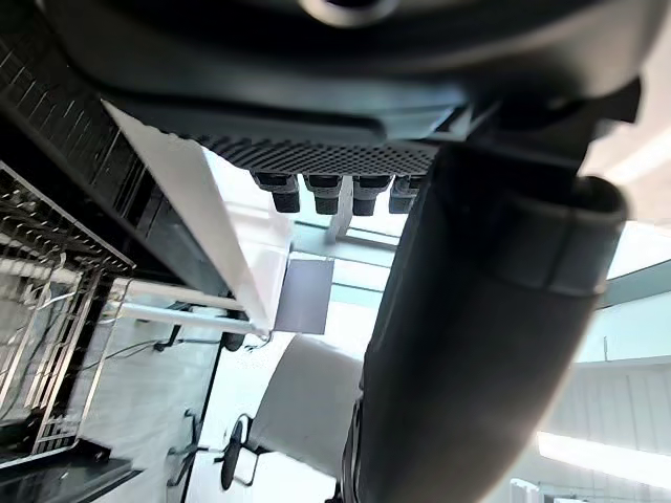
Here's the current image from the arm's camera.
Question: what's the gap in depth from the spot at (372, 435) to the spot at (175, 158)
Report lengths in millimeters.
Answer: Estimated 121 mm.

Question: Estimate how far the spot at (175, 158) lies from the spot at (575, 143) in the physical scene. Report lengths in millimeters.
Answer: Around 201 mm, point to point.

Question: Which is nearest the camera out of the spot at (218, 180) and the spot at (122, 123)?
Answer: Pretty sure it's the spot at (122, 123).

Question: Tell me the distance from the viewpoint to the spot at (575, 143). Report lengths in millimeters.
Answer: The depth is 44 mm.

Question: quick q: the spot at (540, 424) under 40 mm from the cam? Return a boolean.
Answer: False

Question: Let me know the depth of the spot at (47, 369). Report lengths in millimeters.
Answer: Approximately 509 mm.

